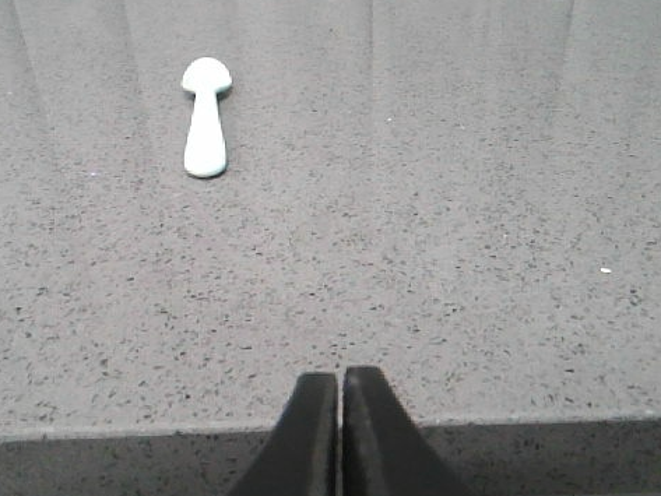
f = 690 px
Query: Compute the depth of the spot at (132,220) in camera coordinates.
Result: I'd estimate 12.7 inches.
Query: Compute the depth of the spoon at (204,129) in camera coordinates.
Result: I'd estimate 15.4 inches.
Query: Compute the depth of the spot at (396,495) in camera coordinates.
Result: I'd estimate 3.1 inches.
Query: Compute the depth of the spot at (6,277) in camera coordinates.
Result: I'd estimate 11.2 inches.
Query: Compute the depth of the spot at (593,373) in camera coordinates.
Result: I'd estimate 9.4 inches.
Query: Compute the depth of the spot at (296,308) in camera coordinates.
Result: I'd estimate 10.5 inches.
